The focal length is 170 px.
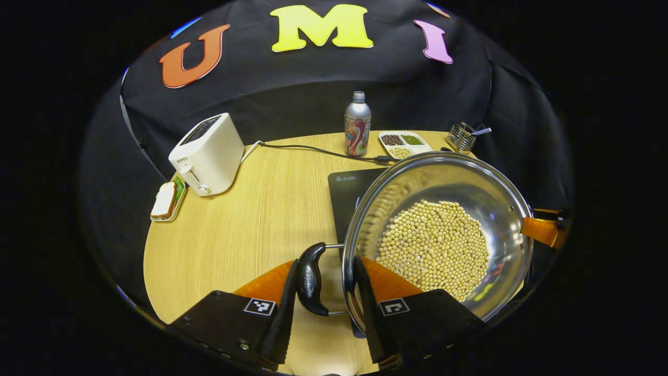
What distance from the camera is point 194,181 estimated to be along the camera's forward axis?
300mm

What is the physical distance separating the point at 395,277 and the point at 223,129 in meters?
0.477

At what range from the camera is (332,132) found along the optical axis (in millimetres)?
600

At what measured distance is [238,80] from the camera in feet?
1.196

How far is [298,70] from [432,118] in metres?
0.572

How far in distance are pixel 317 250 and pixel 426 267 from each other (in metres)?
0.133

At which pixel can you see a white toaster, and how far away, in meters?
(207,154), 0.279 meters

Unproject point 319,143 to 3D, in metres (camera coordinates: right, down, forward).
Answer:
(-0.037, -0.157, 0.473)

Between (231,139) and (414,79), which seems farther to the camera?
(414,79)

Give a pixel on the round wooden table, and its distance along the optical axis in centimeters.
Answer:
(250, 219), 31.6 centimeters

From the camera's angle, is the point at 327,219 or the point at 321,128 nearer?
the point at 327,219

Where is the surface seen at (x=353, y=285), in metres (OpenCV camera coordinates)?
(0.016, 0.083, 0.108)

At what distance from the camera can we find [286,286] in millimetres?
92

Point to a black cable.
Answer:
(314, 148)

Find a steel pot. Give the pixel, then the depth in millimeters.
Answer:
[443,180], 189 millimeters

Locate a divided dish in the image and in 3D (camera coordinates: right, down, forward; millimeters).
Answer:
(405, 144), at (206, -146, 422)

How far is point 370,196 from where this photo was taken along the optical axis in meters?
0.153

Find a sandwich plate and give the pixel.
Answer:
(165,200)

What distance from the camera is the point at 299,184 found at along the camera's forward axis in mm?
373

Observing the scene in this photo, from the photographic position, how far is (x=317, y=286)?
0.363ft

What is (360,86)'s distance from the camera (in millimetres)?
467

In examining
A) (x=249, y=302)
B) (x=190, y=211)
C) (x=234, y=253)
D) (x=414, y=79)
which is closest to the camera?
(x=249, y=302)

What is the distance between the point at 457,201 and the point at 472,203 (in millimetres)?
28
